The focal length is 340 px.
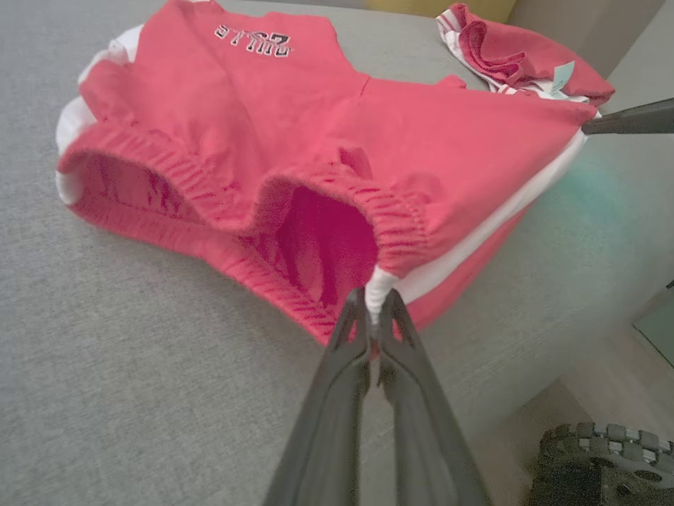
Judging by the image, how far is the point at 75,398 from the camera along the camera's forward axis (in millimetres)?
143

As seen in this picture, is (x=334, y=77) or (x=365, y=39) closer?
(x=334, y=77)

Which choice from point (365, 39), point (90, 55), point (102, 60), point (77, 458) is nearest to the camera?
point (77, 458)

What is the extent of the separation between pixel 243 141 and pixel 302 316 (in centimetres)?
10.7

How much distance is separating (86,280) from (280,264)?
0.293ft

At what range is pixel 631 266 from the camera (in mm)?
275

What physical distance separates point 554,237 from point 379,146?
0.16m

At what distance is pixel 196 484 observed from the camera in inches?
5.48

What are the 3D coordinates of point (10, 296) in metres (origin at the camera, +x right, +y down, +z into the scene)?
(-0.142, 0.019, 0.157)

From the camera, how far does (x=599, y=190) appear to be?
0.32m

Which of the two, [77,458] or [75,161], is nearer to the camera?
[77,458]

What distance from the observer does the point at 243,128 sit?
20.2 centimetres

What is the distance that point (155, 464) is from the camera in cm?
13.9

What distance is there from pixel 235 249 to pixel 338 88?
6.73 inches

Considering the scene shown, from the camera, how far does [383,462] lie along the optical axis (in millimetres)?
157

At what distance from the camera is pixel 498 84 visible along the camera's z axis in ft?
1.18

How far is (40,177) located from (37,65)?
0.12 metres

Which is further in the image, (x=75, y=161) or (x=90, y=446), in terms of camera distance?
(x=75, y=161)

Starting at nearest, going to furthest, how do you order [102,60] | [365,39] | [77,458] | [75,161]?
[77,458], [75,161], [102,60], [365,39]

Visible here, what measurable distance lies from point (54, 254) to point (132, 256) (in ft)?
0.11

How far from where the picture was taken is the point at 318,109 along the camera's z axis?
9.84 inches

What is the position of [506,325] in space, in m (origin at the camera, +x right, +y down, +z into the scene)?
(0.112, 0.047, 0.214)

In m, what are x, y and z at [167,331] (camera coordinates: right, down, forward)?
(-0.077, 0.036, 0.163)
